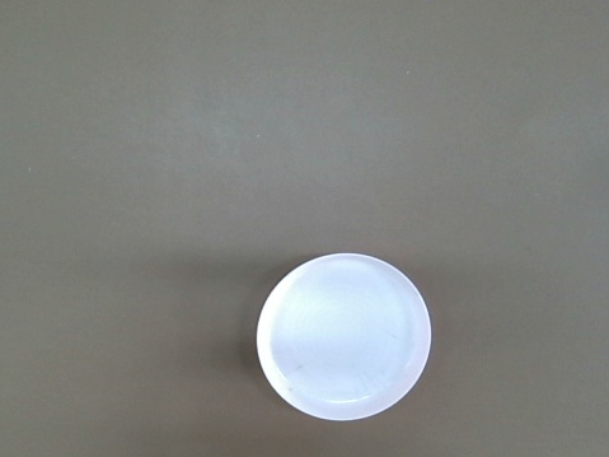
**I need the width of the white plate.
A. 34cm
B. 19cm**
B

